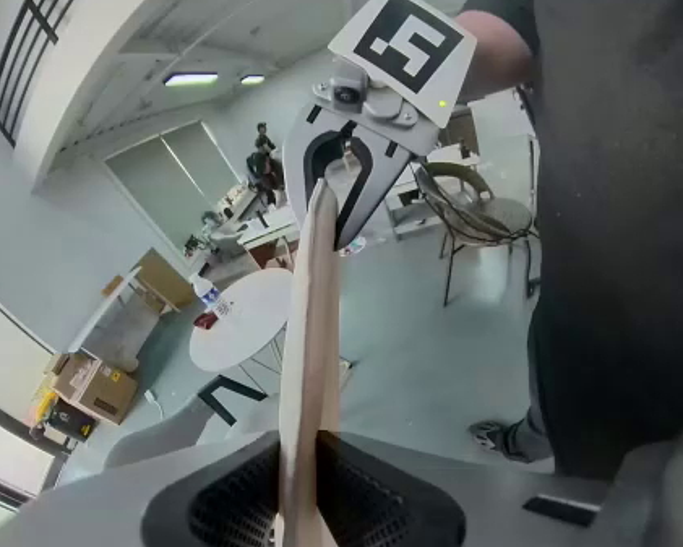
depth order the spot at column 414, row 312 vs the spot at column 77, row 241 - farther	The spot at column 77, row 241.
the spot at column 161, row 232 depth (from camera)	10.5 ft.
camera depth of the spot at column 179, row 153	13.0 ft.
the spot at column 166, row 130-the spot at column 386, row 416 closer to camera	The spot at column 386, row 416.
